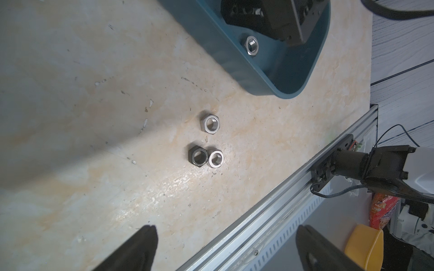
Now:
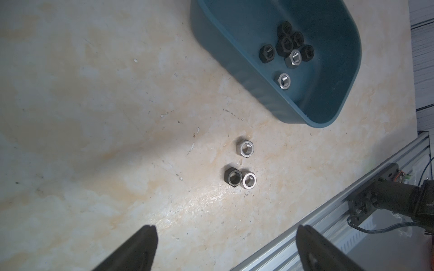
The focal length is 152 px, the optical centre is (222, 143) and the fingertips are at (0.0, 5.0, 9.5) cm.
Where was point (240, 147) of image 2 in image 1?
[204, 122]
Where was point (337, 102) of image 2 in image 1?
[305, 71]
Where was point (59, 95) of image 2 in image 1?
out of view
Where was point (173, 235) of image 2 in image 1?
[131, 226]
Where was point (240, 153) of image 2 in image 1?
[204, 130]
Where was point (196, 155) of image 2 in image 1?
[151, 134]
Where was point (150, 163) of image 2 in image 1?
[88, 146]
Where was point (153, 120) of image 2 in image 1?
[85, 89]
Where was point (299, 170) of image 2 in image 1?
[268, 145]
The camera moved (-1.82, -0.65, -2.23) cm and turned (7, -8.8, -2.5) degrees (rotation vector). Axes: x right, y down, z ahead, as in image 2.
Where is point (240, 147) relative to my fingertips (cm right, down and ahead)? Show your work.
Same point in image 1: (204, 122)
Lens distortion: small
Without the rotation = (204, 122) rotated by (-7, 8.8, 2.5) degrees = (228, 141)
Disparity in x = 228 - 240 = -12 px
Pixels from centre = 228 - 222 = 6 px
Depth = (focal length * move right - pixels from centre * move ahead) / disparity = (152 * (-1.82) - 6 * (-2.23)) / (-12) = (-276.64 - (-13.38)) / (-12) = -263.26 / (-12) = 21.9 cm
Right of the camera = (x - centre x) * depth / focal length = (240 - 222) * 21.9 / 152 = 2.6 cm
Down from the camera = (y - centre y) * depth / focal length = (147 - 143) * 21.9 / 152 = 0.6 cm
From the fingertips = (right, down, depth) - fingertips = (2.6, 0.6, 21.9) - (0.0, 5.0, 9.5) = (2.6, -4.4, 12.4) cm
Between the fingers? no
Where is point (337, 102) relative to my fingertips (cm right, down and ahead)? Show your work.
Same point in image 1: (305, 71)
Lens distortion: small, but non-square pixels can throw off triangulation
Depth by eye: about 22.1 cm
Right of the camera: about 16.8 cm
Down from the camera: about -5.6 cm
From the fingertips = (right, down, depth) - fingertips = (16.8, -5.6, 22.1) - (0.0, 5.0, 9.5) = (16.8, -10.6, 12.6) cm
Between the fingers? no
